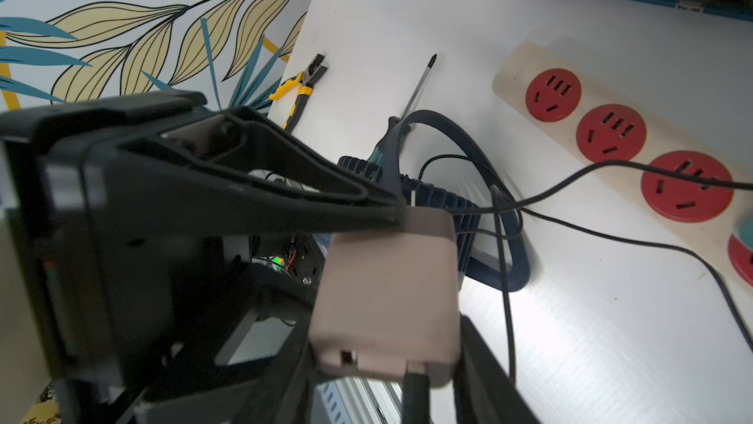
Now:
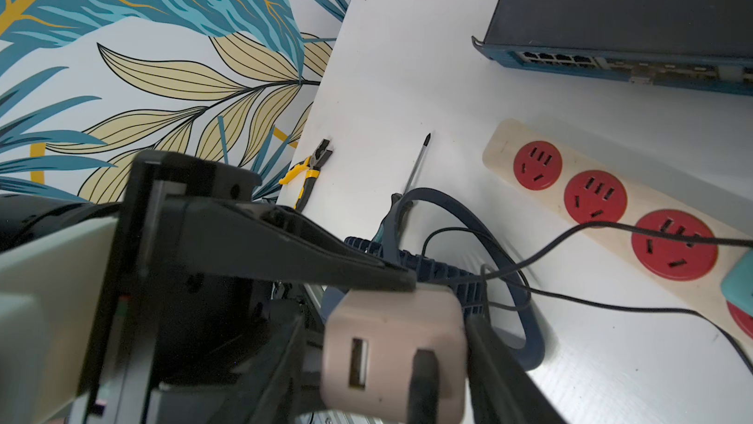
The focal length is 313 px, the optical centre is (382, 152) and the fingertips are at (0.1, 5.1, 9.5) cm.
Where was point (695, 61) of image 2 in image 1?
out of view
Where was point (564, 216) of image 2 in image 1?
[572, 151]
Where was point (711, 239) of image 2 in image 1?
[730, 183]
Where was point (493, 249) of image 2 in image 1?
[491, 181]
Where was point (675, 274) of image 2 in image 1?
[680, 216]
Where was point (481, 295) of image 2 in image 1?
[474, 224]
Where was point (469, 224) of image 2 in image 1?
[469, 153]
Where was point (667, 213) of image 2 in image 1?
[687, 154]
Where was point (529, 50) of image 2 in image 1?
out of view
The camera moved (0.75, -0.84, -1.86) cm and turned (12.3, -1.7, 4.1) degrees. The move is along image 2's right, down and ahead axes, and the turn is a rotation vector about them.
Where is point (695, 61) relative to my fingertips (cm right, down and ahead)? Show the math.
Same point in image 1: out of view, so can't triangulate
Estimated depth: about 18.1 cm
Right of the camera: about 18.2 cm
Down from the camera: about -4.9 cm
Offset = (right, down, depth) - fingertips = (18.2, -4.9, 18.1) - (0.1, 5.1, 9.5) = (18.1, -10.0, 8.6) cm
If I closed now, would that point be between the fingertips? no
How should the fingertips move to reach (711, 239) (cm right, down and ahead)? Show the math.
Same point in image 1: (730, 183)
Lens distortion: small
With the camera's turn undone = (730, 183) rotated by (-12.3, 1.7, -4.1) degrees = (769, 228)
Shift in x = 769 - 711 = 58 px
Pixels from centre = 769 - 382 = 387 px
Depth = (focal length * move right - pixels from centre * move ahead) / shift = (313 * 0.75 - 387 * (-1.86)) / 58 = (234.75 - (-719.82)) / 58 = 954.57 / 58 = 16.5 cm
Right of the camera: about 17.4 cm
Down from the camera: about 4.3 cm
Offset = (right, down, depth) - fingertips = (17.4, 4.3, 16.5) - (0.1, 5.1, 9.5) = (17.3, -0.8, 7.0) cm
If I closed now, would that point be between the fingertips? no
